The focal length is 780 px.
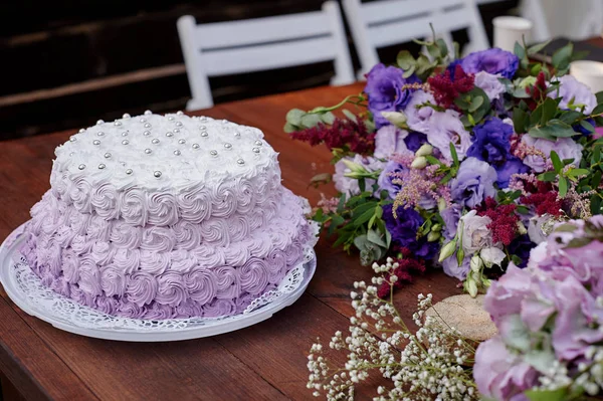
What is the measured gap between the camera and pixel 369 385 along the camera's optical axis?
1.04 meters

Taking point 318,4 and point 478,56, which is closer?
point 478,56

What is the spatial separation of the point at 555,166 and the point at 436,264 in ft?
0.86

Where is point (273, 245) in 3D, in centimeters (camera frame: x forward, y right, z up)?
(120, -4, -7)

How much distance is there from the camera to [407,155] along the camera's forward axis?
1.31 metres

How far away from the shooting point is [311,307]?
48.4 inches

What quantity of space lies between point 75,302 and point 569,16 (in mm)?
4016

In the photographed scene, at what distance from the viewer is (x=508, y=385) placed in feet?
2.54

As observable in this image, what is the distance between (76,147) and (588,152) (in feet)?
2.76

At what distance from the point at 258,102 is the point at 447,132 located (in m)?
0.85

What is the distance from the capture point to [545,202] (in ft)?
3.82

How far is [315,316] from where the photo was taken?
1.20 metres

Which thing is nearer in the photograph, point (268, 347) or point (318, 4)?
point (268, 347)

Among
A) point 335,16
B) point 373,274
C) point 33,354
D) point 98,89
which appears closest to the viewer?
point 33,354

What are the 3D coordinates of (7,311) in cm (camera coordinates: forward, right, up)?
(120, -45, -17)

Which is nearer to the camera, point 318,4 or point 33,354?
point 33,354

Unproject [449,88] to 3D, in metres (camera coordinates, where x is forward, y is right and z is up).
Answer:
(1.29, 0.25, 0.18)

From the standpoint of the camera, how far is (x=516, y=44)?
4.84 feet

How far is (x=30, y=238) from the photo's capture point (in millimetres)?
1284

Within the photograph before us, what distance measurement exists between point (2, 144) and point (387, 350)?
3.80 ft

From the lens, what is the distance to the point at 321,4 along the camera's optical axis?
11.5 ft

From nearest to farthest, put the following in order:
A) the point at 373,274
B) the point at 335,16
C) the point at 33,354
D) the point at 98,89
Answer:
the point at 33,354 → the point at 373,274 → the point at 335,16 → the point at 98,89

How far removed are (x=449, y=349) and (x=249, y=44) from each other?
1.52m
